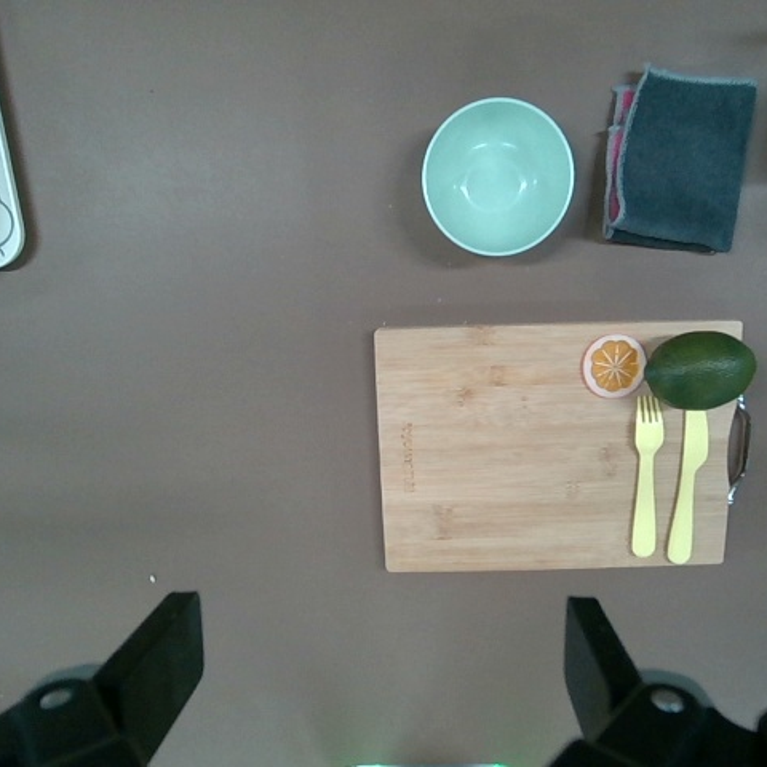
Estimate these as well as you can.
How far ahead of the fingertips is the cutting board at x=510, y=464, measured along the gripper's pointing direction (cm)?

About 40.7 centimetres

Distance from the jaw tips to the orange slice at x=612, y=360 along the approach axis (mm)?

About 391 millimetres

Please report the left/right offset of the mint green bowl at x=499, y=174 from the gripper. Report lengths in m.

0.073 metres right

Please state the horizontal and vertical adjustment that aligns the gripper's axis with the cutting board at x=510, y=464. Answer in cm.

8.9 centimetres right / 6.0 centimetres down

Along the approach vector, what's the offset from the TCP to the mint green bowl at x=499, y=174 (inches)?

About 15.1 inches

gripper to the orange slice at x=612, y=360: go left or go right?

Right

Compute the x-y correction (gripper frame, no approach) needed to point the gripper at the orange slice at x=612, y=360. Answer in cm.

17.6 centimetres right / 3.8 centimetres up

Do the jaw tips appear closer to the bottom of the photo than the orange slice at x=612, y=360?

Yes

